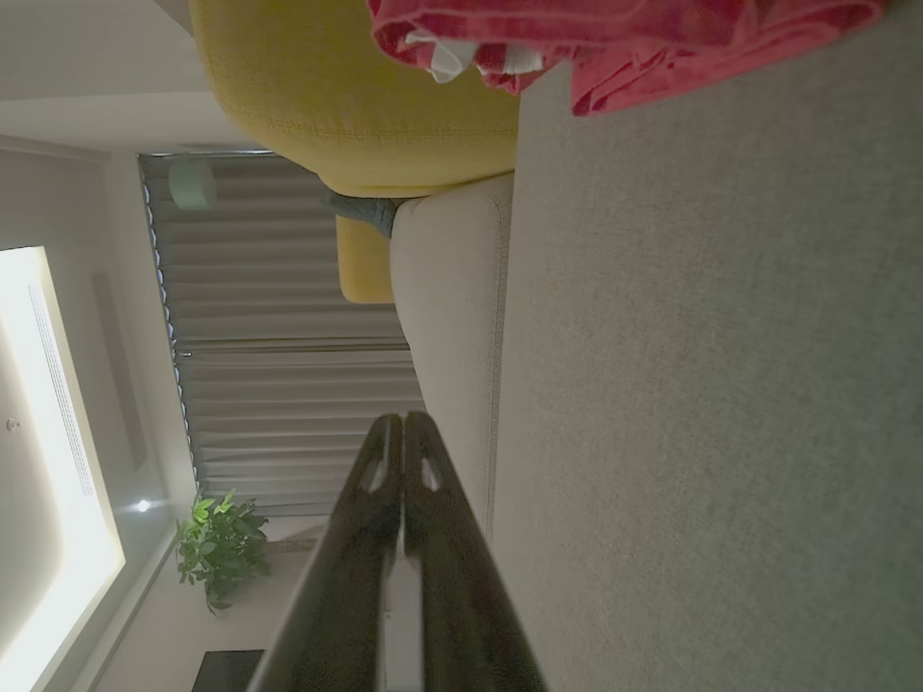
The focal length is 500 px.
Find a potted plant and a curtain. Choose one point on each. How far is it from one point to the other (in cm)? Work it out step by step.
Potted plant: at (217, 544), depth ~ 353.6 cm
Curtain: at (276, 319), depth ~ 389.3 cm
Difference in the image plane ~ 169.8 cm
Depth difference = 389.3 - 353.6 = 35.7 cm
Distance = sqrt(difference in the image plane**2 + depth difference**2) = sqrt(169.8**2 + 35.7**2) = 173.5 cm
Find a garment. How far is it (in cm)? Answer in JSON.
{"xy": [618, 34], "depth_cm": 10.0}
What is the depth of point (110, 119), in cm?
206.7
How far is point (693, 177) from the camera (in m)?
0.166
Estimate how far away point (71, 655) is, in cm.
303.2
